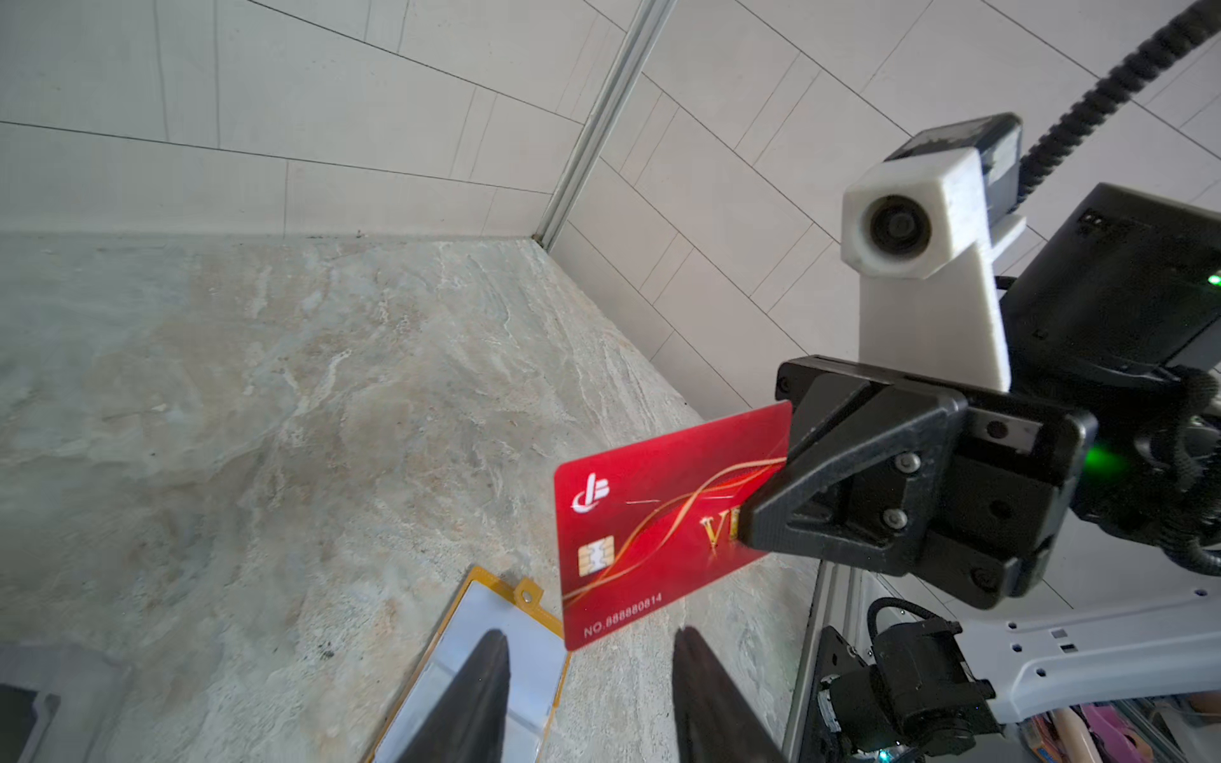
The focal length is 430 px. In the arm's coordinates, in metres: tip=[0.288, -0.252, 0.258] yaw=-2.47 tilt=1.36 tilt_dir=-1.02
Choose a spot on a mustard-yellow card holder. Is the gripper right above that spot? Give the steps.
Mustard-yellow card holder: pixel (476, 614)
Where the gripper would land: below the image
Gap right in the image ~ 0.037 m
Gap up in the image ~ 0.116 m
Image right, in the arm's axes = (cos(yaw), sin(yaw)) = (cos(-2.47), sin(-2.47)) = (-0.783, -0.622)
Image up, in the arm's axes = (-sin(yaw), cos(yaw)) = (0.622, -0.783)
Move = gap right * image right + gap up * image up = 0.037 * (-0.783, -0.622) + 0.116 * (0.622, -0.783) = (0.043, -0.114) m
Goal = tip + move = (0.288, -0.252) + (0.043, -0.114) = (0.331, -0.366) m
Length of the move = sqrt(0.043**2 + (-0.114)**2) = 0.122 m
Lined up (within 0.02 m)? 0.122 >= 0.02, so no
